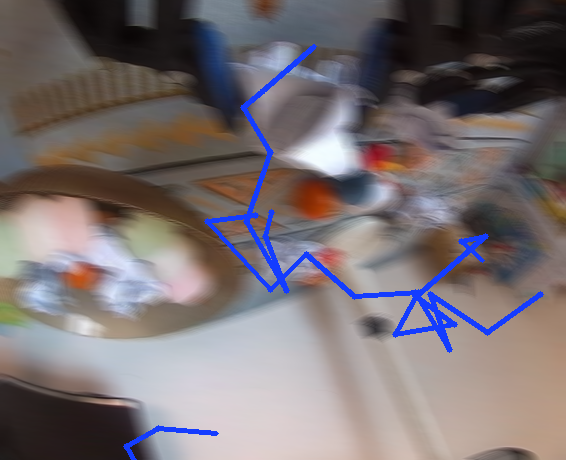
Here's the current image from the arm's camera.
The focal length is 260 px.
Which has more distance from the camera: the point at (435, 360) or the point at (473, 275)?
point at (473, 275)
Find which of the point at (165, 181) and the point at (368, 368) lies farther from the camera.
point at (368, 368)
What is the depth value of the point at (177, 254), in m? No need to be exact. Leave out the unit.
0.21
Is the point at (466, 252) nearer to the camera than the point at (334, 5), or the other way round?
point at (334, 5)
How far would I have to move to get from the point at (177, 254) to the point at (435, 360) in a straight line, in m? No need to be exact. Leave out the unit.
0.48
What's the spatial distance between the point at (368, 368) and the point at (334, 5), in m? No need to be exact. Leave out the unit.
0.48
